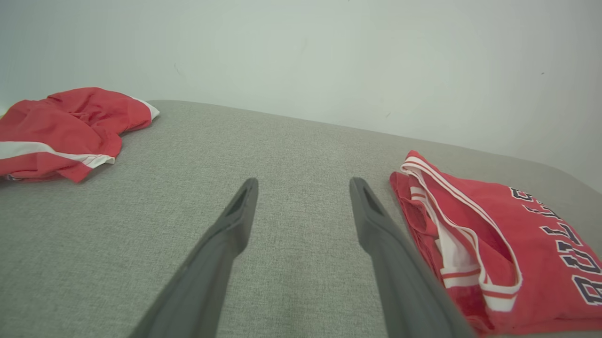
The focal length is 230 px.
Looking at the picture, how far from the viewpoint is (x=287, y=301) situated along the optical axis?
169 mm

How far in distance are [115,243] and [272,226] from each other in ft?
0.43

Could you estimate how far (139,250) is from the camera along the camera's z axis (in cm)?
17.7

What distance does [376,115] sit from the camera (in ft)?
2.08

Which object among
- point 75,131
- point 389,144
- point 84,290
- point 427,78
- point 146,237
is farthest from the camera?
point 427,78

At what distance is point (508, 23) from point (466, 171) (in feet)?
1.48

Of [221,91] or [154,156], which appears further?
[221,91]

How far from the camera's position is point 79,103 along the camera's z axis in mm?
297

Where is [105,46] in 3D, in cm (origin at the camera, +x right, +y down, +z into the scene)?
(-49.7, -33.8, 54.2)

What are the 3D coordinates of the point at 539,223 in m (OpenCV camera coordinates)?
(0.255, 0.048, 0.227)

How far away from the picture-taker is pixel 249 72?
57.7 centimetres

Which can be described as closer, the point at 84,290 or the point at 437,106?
the point at 84,290

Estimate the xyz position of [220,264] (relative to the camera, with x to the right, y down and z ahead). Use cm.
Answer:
(-2.4, 2.6, 6.8)

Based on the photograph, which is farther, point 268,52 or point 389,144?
point 268,52

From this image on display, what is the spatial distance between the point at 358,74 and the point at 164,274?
1.934 feet

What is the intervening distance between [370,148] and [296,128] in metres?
0.13

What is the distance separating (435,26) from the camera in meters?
0.52

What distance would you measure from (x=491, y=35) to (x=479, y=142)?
0.955 ft

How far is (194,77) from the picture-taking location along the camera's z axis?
0.58m

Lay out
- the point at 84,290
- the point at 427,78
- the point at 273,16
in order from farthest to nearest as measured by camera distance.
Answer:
the point at 427,78, the point at 273,16, the point at 84,290

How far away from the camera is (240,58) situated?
0.56 m

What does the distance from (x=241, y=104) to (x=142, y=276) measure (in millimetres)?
537

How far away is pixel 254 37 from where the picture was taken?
0.54 metres
